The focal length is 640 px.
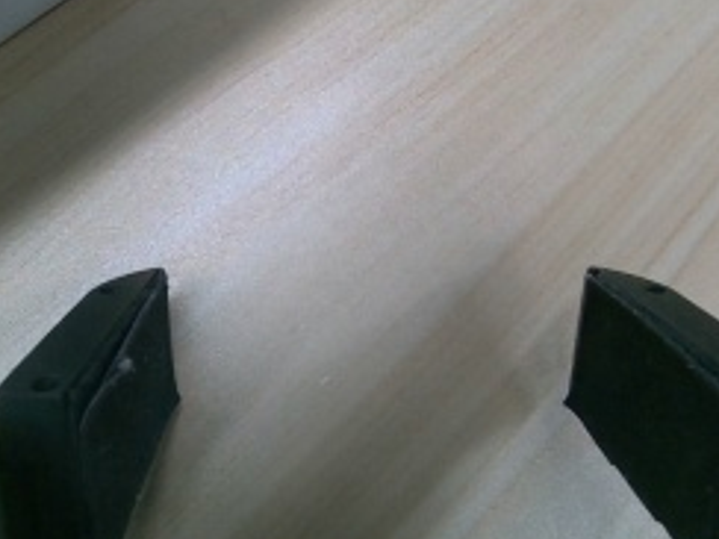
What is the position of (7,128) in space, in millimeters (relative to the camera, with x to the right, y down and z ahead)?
(-61, -25, 106)

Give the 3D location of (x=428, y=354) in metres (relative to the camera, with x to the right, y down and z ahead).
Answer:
(0.012, 0.015, 0.111)

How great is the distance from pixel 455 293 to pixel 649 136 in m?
0.053

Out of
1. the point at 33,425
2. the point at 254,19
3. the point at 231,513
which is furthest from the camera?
the point at 254,19

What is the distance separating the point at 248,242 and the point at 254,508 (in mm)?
44

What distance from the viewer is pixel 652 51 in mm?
136

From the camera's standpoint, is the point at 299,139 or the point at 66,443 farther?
the point at 299,139

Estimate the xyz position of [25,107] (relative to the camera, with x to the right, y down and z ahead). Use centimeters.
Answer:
(-5.9, -2.8, 10.7)

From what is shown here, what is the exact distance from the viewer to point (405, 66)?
0.124m

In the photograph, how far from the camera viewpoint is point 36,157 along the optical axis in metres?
0.106

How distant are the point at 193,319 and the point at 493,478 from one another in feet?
0.186

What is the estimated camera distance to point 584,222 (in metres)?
0.123

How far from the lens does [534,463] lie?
0.362 ft

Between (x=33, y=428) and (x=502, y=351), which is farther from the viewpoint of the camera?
(x=502, y=351)

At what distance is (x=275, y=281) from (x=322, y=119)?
3.2 centimetres

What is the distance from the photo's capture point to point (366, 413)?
107 millimetres

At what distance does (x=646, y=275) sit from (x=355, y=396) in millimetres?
60

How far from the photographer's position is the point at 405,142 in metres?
0.120

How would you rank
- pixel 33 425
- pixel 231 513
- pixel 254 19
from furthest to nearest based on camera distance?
pixel 254 19 > pixel 231 513 > pixel 33 425

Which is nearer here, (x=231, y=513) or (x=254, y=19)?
(x=231, y=513)

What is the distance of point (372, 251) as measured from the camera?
0.114 m

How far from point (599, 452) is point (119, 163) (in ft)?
0.318

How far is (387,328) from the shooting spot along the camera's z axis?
0.364 feet
